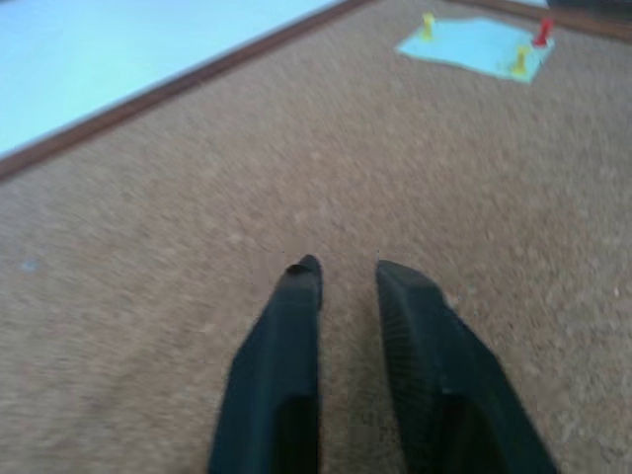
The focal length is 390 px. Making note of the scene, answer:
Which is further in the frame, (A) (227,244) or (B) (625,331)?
(A) (227,244)

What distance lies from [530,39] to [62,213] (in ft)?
0.851

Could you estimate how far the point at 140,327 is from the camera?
0.123 m

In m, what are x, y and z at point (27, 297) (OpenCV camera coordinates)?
(-0.101, 0.021, 0.135)

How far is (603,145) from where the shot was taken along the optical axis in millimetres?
157

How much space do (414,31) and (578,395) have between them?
0.223m

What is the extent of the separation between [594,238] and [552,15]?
18.0cm

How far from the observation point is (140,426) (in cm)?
10.3

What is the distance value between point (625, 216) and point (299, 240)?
0.373ft

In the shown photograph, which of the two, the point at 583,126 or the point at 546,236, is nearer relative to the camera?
the point at 546,236

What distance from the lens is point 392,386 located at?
96 millimetres

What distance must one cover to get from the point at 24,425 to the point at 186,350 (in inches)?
1.84

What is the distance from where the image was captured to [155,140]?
18.9 cm

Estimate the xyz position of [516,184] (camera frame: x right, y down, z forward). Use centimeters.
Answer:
(7.7, -2.1, 14.8)

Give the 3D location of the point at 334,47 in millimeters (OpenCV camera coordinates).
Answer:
(12, -116, 236)

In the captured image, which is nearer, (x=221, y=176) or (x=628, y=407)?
(x=628, y=407)

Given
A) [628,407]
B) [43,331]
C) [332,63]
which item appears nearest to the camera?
[628,407]

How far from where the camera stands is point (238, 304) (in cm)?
12.5

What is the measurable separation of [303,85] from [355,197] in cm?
9.3

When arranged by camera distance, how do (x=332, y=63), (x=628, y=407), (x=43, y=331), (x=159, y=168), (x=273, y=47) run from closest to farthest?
(x=628, y=407), (x=43, y=331), (x=159, y=168), (x=332, y=63), (x=273, y=47)

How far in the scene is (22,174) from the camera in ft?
0.599

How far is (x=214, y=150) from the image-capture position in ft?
0.589

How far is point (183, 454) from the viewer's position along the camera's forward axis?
98mm
